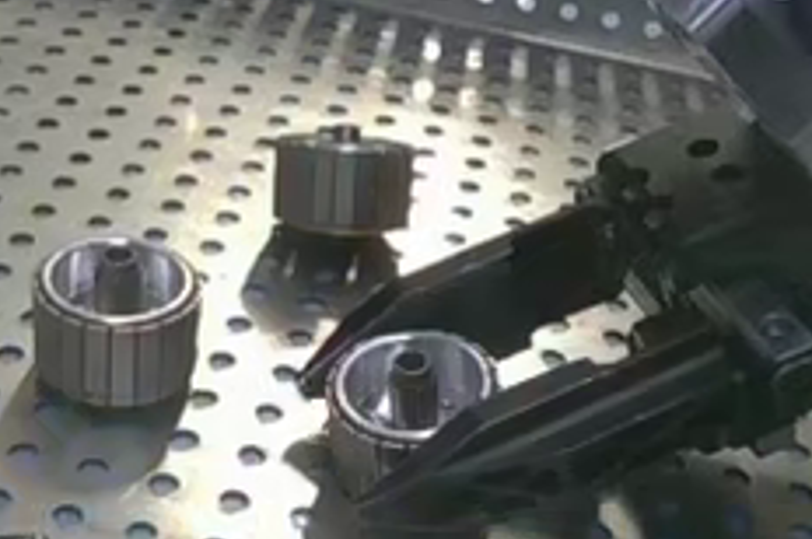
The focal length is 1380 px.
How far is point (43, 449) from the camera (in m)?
0.282
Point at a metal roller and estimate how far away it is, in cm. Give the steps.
Position in the image: (113, 299)
Opposite edges: (119, 239), (119, 407)
Size in the image = 407 − 239 = 168 px
Real size ≈ 3.7 cm
Distance from the camera = focal length × real size / size in the image = 1380 × 3.7 / 168 = 30.4 cm
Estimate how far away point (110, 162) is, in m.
0.378
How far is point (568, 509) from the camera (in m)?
0.289
